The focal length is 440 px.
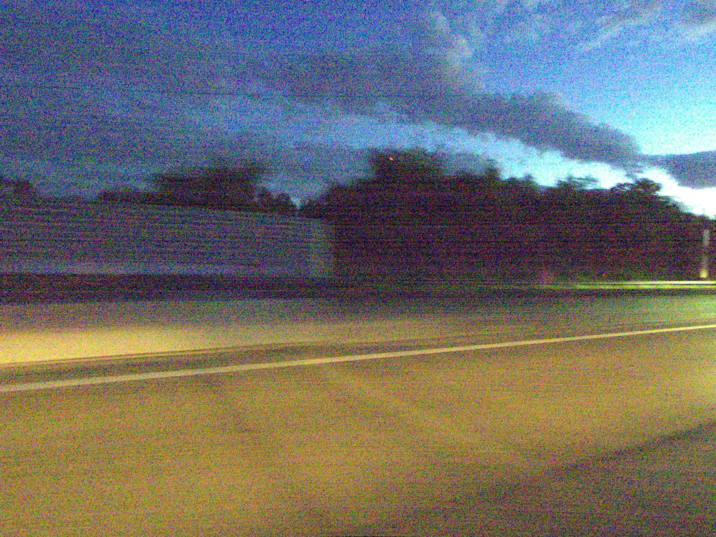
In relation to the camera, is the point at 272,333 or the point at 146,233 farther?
the point at 146,233

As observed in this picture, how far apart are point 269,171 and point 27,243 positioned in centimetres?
1652

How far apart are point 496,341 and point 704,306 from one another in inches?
463

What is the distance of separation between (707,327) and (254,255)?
22.2 m

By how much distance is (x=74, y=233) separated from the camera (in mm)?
22926

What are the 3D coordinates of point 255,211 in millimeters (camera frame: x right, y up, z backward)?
(-7513, 3995, -32567)

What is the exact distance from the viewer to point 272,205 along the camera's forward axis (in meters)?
35.3

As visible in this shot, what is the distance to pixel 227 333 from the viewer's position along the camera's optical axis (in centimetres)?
758

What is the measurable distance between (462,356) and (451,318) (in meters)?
2.44

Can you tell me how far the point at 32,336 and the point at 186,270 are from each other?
774 inches

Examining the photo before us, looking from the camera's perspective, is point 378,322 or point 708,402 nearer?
point 708,402

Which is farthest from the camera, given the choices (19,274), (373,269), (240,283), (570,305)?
(373,269)

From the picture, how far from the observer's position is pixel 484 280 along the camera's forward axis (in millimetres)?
34742

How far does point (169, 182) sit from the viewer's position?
37.5 m

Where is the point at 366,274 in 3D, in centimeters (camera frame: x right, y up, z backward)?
(68, -48, -3381)

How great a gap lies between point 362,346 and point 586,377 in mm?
3832

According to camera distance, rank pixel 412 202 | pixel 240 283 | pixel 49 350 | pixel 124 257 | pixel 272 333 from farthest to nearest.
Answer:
1. pixel 412 202
2. pixel 240 283
3. pixel 124 257
4. pixel 272 333
5. pixel 49 350

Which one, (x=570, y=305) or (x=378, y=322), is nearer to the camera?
(x=378, y=322)

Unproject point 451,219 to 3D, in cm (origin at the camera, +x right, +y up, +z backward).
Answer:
(849, 424, -3958)

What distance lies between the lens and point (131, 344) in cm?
687

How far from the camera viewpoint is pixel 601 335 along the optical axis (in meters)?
10.6

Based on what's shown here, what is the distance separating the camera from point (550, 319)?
11572 millimetres

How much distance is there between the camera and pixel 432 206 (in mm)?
41362
